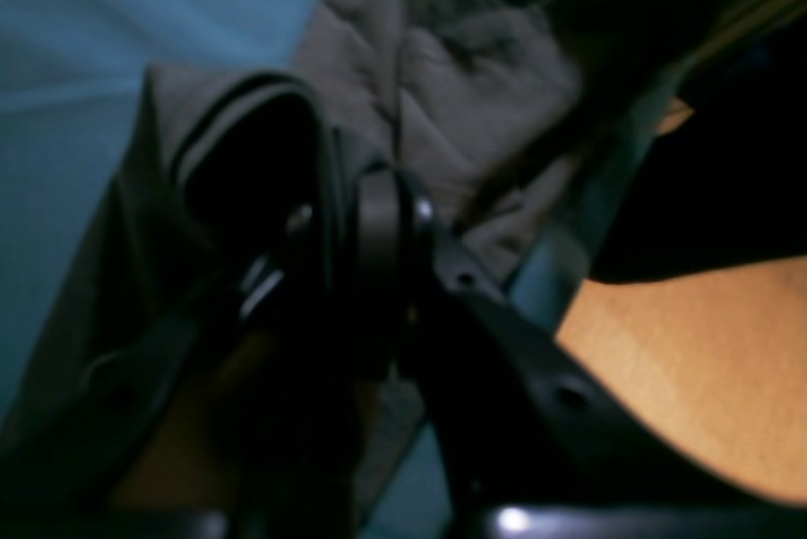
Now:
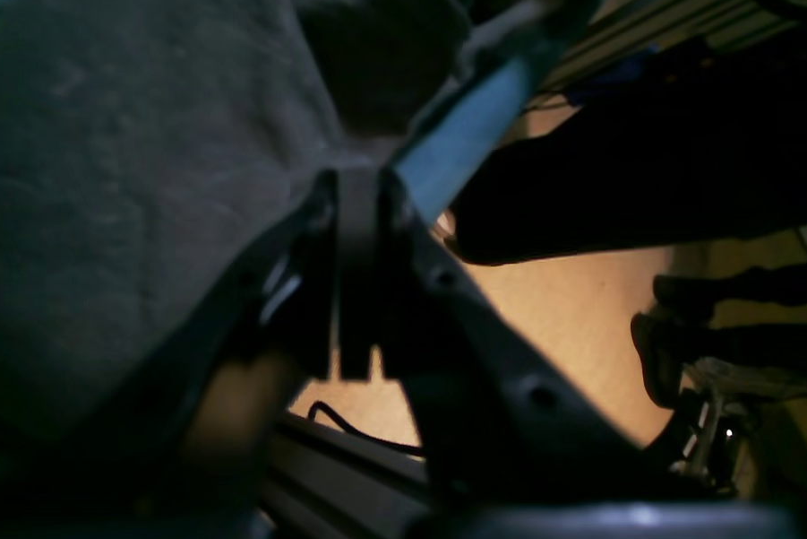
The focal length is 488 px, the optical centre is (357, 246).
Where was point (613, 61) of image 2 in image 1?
[735, 53]
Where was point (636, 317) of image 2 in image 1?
out of view
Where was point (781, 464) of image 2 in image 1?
out of view
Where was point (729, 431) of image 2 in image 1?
out of view
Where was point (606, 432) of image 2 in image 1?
on the gripper
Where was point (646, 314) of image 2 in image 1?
out of view
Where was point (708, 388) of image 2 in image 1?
out of view
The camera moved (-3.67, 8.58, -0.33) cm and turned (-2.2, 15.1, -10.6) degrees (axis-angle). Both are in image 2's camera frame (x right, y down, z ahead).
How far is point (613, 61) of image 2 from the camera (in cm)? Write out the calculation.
Match in image 1: (735, 53)
Lens distortion: small
With the camera's turn undone = (735, 53) rotated by (2.2, -15.1, 10.6) degrees = (589, 114)
Shift in y = 114 − 61 = 53 px
Pixels from centre = 114 − 246 = -132 px
Depth = (focal length × move down − pixels from centre × move ahead) / shift = (488 × 8.58 − (-132) × (-0.33)) / 53 = (4187.04 − 43.56) / 53 = 4143.48 / 53 = 78.2 cm
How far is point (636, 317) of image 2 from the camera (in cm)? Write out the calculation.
Match in image 1: out of view, so can't triangulate
Depth ≈ 152.8 cm
